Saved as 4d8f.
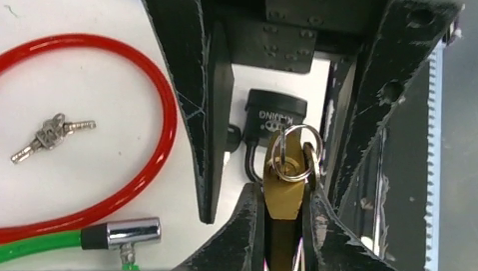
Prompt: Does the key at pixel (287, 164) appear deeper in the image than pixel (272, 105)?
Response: nope

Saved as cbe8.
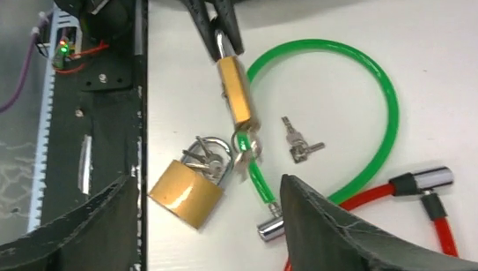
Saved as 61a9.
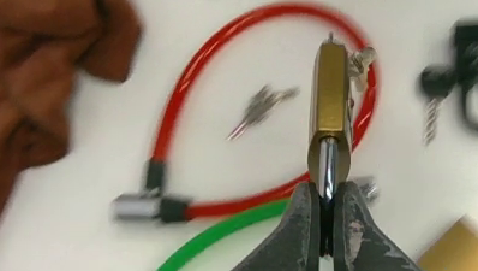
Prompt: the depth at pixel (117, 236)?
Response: 454 millimetres

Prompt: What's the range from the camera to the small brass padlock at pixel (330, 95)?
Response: 139 millimetres

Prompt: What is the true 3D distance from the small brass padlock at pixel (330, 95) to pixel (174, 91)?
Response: 344 millimetres

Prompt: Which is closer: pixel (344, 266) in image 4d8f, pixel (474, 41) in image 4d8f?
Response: pixel (344, 266) in image 4d8f

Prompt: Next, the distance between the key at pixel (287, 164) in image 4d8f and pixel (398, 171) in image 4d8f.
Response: 323 millimetres

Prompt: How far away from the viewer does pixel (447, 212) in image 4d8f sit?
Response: 408 millimetres

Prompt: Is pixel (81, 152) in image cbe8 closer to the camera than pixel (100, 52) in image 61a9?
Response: yep

